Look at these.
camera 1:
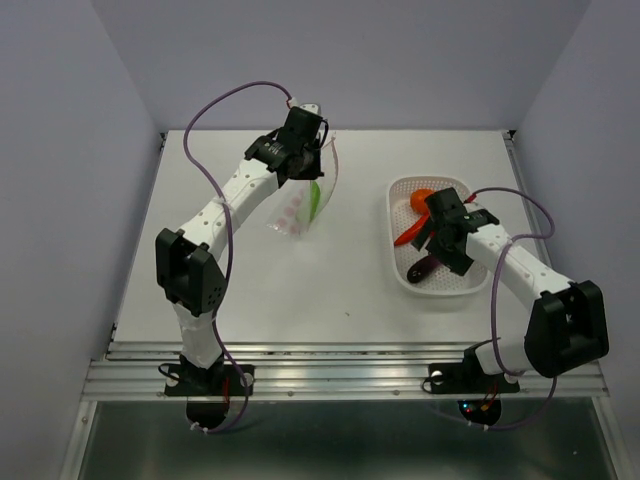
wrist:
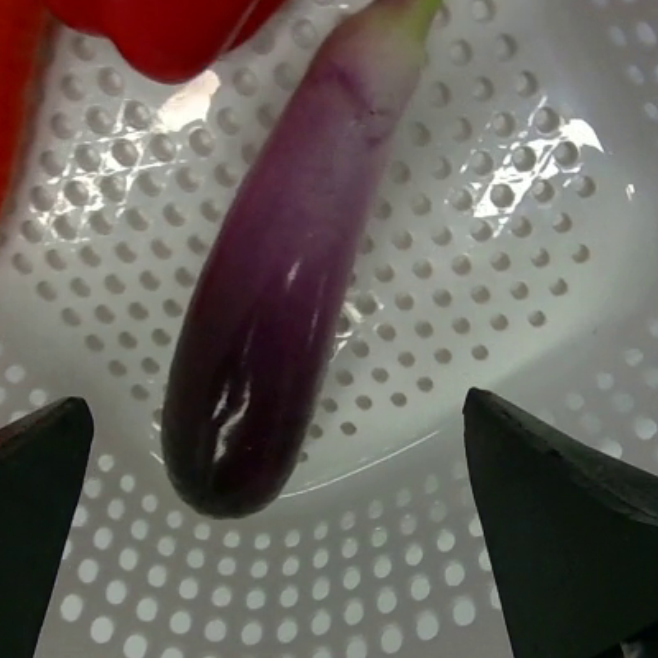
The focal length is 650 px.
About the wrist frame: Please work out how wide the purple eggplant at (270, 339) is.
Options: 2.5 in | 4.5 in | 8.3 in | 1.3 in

1.3 in

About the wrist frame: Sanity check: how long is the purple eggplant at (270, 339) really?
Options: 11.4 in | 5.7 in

5.7 in

